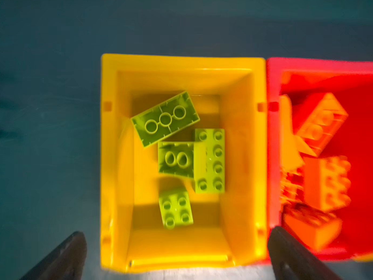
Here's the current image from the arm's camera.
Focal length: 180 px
In this wrist-cam shot, is the red plastic bin near 338,65 on the left or the right side of the fingers?
right
How far do you have to raise or lower the gripper, in its own frame, to point straight at the red plastic bin near 338,65? Answer in m.
up by 0.067 m
What's the distance to the red plastic bin near 338,65 from the camera position? Answer in m.
about 0.146 m
